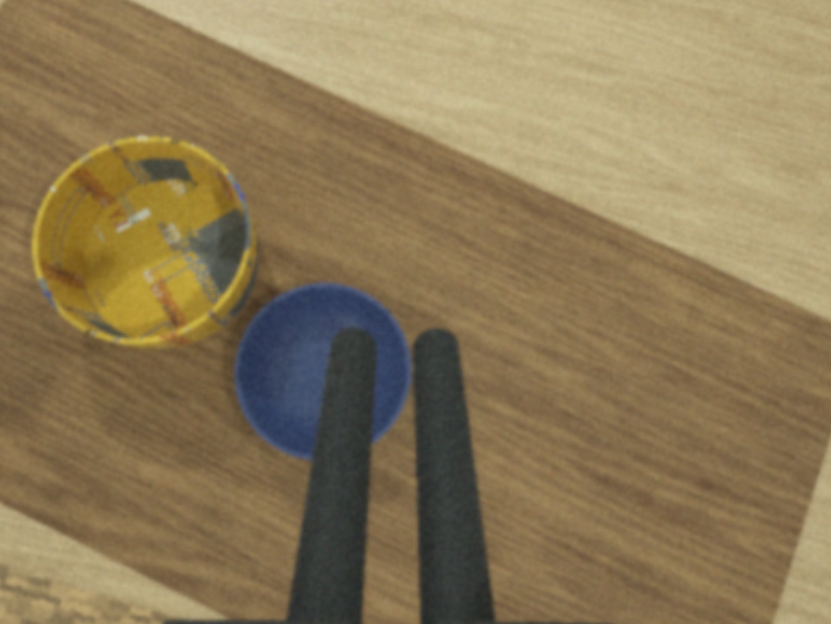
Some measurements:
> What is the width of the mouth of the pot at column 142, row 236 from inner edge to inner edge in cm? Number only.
12.8
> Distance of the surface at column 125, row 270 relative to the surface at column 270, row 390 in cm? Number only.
13.5
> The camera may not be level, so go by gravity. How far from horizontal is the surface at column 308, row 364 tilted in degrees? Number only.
0
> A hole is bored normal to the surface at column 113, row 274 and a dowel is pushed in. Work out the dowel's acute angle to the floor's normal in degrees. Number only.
0
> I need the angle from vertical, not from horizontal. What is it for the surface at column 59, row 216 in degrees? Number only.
2
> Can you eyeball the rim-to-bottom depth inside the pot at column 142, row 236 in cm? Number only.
6.3
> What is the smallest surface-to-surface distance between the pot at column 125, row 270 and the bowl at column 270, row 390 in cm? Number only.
1.4
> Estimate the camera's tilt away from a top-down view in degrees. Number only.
10
